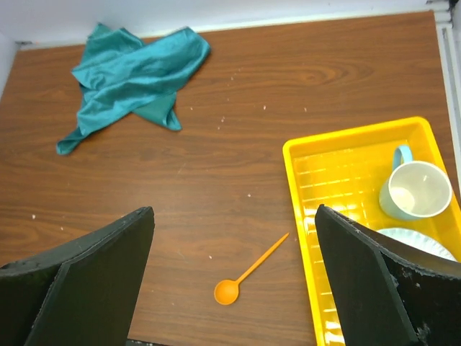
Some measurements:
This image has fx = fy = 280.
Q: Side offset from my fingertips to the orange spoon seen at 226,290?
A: 0.7 in to the left to line up with the orange spoon seen at 226,290.
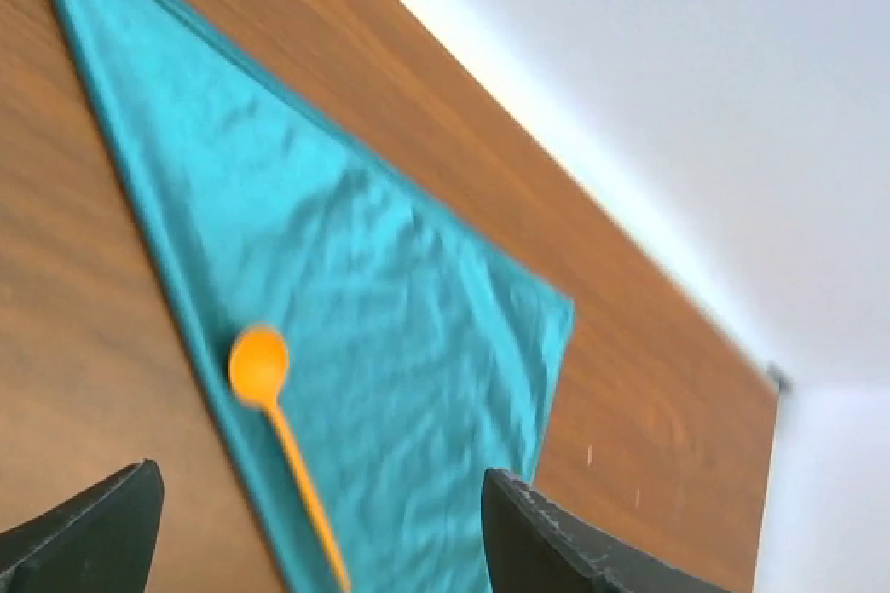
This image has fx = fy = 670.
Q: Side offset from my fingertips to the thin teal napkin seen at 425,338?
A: 2.3 in to the right to line up with the thin teal napkin seen at 425,338.
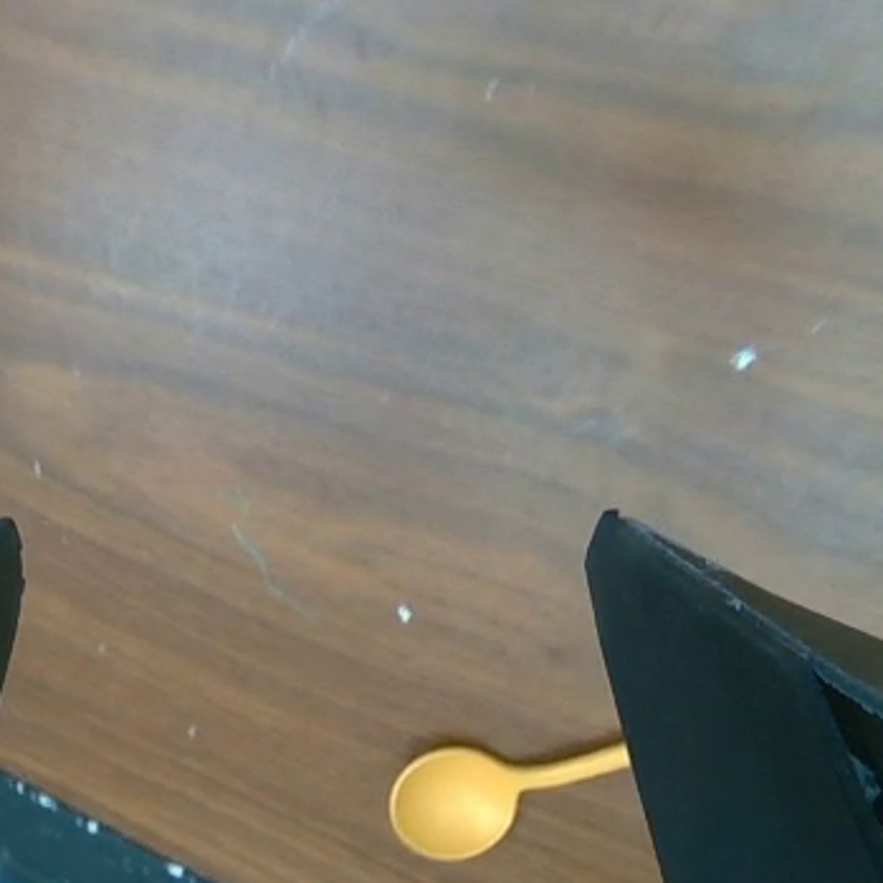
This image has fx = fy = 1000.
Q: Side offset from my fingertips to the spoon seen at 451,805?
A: 2.0 in to the right to line up with the spoon seen at 451,805.
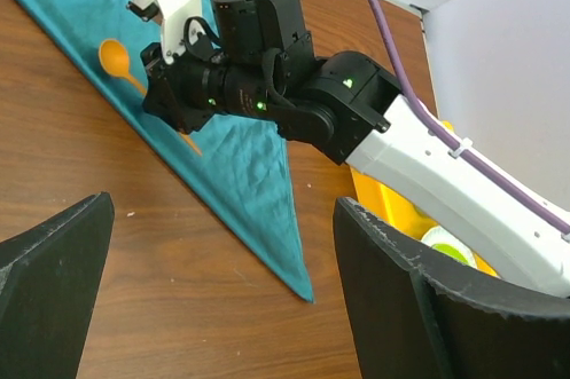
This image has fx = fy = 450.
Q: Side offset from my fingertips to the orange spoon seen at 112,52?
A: 5.7 in to the left to line up with the orange spoon seen at 112,52.
